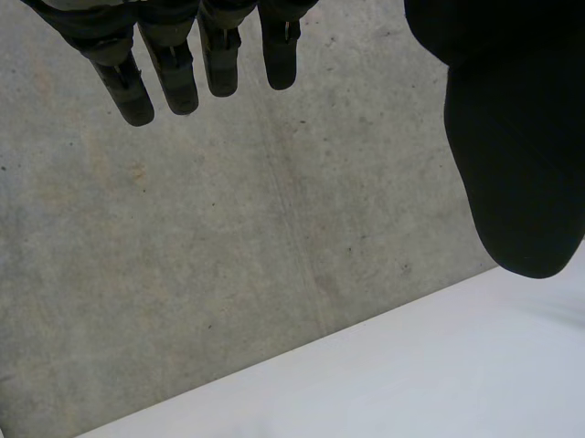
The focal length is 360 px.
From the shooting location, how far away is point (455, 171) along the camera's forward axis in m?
0.80

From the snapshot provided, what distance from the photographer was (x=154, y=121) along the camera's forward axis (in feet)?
2.10

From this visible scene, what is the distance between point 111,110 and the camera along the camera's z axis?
0.62 m
